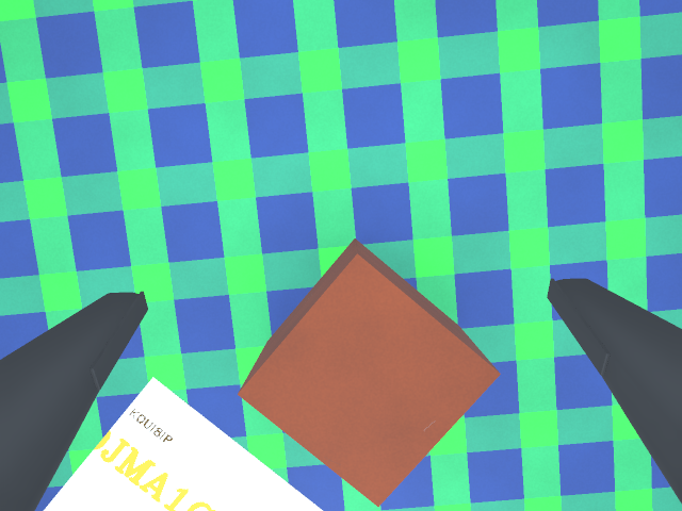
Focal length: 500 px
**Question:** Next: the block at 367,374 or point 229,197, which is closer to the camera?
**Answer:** block at 367,374

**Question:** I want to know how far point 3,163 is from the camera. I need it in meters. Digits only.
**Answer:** 0.19

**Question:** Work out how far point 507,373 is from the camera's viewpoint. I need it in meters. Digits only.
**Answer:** 0.19

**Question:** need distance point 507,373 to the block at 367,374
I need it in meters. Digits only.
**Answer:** 0.08

